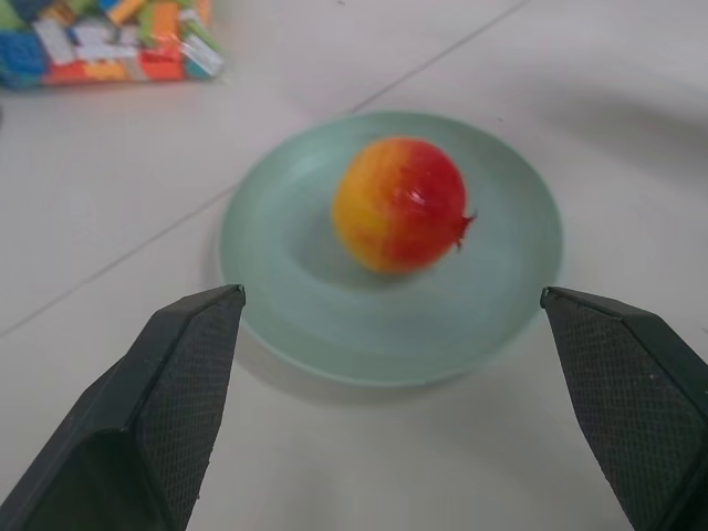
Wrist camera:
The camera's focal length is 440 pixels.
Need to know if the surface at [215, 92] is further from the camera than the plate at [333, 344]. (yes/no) yes
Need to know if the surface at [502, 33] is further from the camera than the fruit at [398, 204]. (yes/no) yes
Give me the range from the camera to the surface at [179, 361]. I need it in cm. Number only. 6.8
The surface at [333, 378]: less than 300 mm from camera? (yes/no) yes
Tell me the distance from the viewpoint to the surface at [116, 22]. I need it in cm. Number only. 34.4
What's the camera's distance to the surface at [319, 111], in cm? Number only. 34.3
